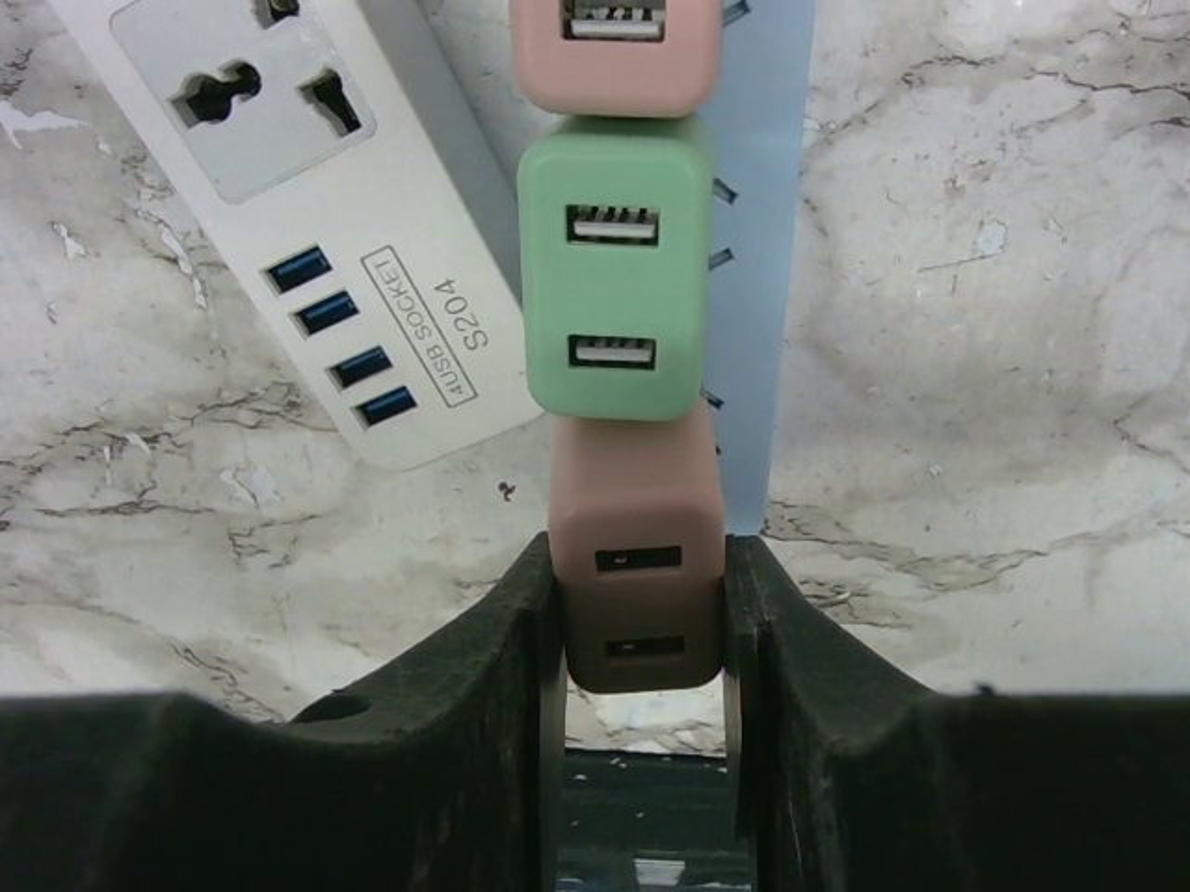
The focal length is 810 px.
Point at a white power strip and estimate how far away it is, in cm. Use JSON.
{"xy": [292, 101], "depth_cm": 14.0}
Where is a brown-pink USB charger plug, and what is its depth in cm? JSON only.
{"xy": [636, 521], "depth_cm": 11.7}
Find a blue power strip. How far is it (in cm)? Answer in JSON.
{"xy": [752, 112], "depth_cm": 14.2}
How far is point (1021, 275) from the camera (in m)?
0.182
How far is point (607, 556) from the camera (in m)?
0.121
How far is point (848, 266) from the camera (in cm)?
18.2
